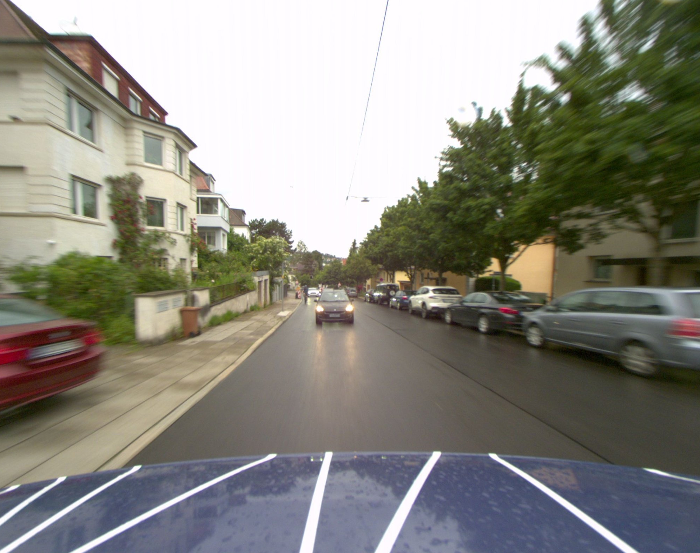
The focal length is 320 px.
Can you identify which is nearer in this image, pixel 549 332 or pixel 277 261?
pixel 549 332

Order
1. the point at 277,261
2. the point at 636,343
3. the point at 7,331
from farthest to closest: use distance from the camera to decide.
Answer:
the point at 277,261 → the point at 636,343 → the point at 7,331

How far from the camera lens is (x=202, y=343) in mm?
8905

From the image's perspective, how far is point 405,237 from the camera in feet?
79.6

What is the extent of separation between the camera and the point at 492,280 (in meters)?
23.9

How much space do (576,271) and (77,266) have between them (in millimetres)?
20390

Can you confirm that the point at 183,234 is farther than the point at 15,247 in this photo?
Yes

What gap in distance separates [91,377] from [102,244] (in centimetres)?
1174

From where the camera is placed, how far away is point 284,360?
7457 millimetres

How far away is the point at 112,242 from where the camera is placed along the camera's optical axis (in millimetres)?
13329

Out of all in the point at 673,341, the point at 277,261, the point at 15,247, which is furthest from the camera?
the point at 277,261

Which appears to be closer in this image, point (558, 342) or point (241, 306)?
point (558, 342)

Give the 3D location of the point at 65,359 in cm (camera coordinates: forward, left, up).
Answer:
(342, 329, -96)

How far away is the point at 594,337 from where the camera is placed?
22.3 ft

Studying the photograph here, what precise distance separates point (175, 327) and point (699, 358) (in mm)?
10920

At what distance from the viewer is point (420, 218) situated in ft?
68.8

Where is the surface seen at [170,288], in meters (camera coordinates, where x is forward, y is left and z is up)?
(10.99, 6.48, -0.44)

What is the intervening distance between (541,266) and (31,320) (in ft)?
99.7

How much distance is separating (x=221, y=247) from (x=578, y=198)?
27.1 metres

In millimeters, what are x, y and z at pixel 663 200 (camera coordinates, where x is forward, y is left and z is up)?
(8459, -7593, 1832)

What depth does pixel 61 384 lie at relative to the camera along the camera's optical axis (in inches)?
131

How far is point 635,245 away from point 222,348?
15182 mm

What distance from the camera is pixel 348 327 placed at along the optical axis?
13240 mm
